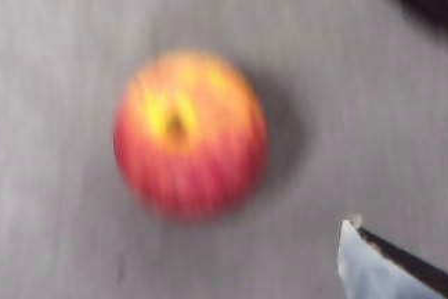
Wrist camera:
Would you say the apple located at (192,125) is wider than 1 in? Yes.
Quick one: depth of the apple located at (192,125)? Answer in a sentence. I'd estimate 10.8 in.
